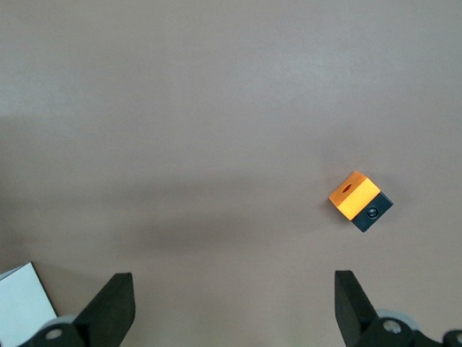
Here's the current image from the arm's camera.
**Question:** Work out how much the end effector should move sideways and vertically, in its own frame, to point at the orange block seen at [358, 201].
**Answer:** Go 18.4 cm to the right and 6.9 cm down.

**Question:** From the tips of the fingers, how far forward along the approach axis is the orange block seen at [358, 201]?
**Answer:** Something like 39.7 cm.

